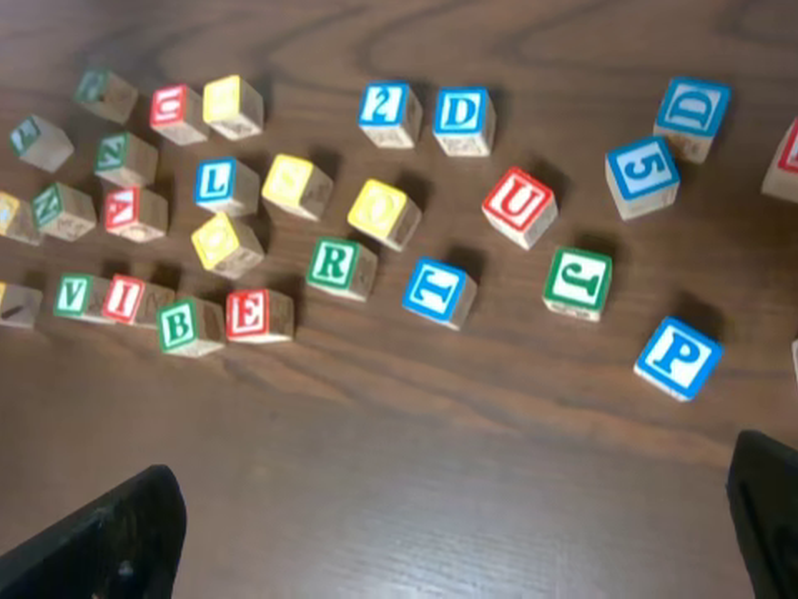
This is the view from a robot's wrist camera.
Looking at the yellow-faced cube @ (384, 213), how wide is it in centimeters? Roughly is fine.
4 centimeters
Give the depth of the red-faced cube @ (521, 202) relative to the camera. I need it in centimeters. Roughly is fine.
30 centimeters
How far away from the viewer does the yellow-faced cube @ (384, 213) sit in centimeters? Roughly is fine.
32 centimeters
